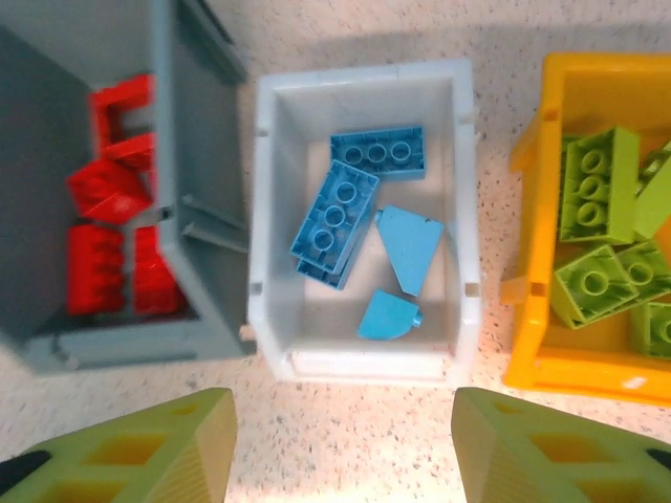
Question: What's the distance between the white bin located at <362, 362> and the orange-yellow bin located at <535, 315>?
(a) 3.9 inches
(b) 2.1 inches
Answer: (a) 3.9 inches

Question: What is the depth value of the point at <282, 35>?
(a) 12.9 inches
(b) 21.8 inches
Answer: (a) 12.9 inches

Question: Estimate the real-world distance between the red bricks located at <106, 253> and the point at <142, 249>.
(a) 0.7 inches
(b) 1.2 inches
Answer: (b) 1.2 inches

Question: For this image, determine the depth of the white bin located at <362, 362>.
(a) 9.5 inches
(b) 5.7 inches
Answer: (a) 9.5 inches

Question: farther from camera: the orange-yellow bin located at <535, 315> than the red bricks located at <106, 253>?
(a) Yes
(b) No
Answer: (b) No

Question: What's the distance to the dark grey bin located at <194, 210> from the camera position?
(a) 8.4 inches
(b) 4.3 inches
Answer: (a) 8.4 inches

